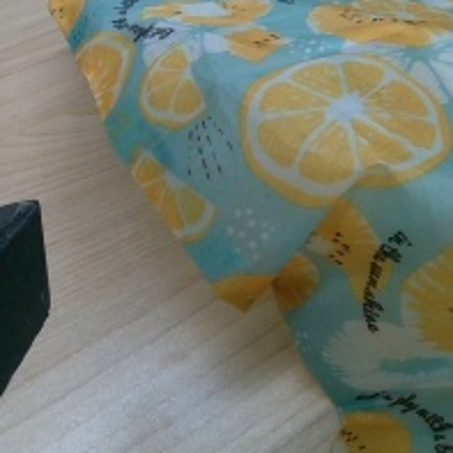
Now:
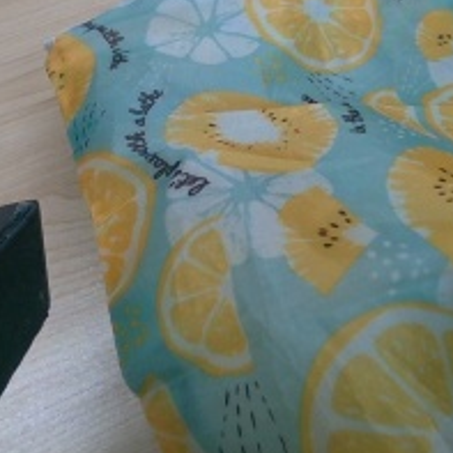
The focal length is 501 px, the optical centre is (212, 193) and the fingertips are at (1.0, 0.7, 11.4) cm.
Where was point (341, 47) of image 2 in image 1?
out of view
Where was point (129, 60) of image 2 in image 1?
out of view
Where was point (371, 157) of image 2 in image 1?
[297, 12]
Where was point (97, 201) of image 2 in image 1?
[92, 70]
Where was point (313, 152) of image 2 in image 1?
[255, 16]
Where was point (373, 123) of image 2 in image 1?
[301, 1]
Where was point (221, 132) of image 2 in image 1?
[185, 13]
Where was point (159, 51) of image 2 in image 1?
out of view
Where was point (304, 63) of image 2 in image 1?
out of view
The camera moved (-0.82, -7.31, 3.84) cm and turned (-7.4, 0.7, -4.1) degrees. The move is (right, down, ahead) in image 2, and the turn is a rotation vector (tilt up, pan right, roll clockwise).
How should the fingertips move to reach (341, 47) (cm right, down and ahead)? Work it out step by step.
Match in image 1: out of view, so can't triangulate
Estimated depth ≈ 17.5 cm
Right of the camera = (x − centre x) × depth / focal length = (341 − 212) × 17.5 / 501 = 4.5 cm
Down from the camera = (y − centre y) × depth / focal length = (47 − 193) × 17.5 / 501 = -5.1 cm
From the fingertips = (right, down, depth) − fingertips = (4.5, -5.1, 17.5) − (1.0, 0.7, 11.4) = (3.5, -5.8, 6.1) cm
Between the fingers? no
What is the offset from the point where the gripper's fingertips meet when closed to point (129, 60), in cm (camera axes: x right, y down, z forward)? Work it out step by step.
Match in image 1: out of view, so can't triangulate
Estimated depth ≈ 15.2 cm
Right of the camera = (x − centre x) × depth / focal length = (129 − 212) × 15.2 / 501 = -2.5 cm
Down from the camera = (y − centre y) × depth / focal length = (60 − 193) × 15.2 / 501 = -4.0 cm
From the fingertips = (right, down, depth) − fingertips = (-2.5, -4.0, 15.2) − (1.0, 0.7, 11.4) = (-3.5, -4.7, 3.8) cm
Between the fingers? no
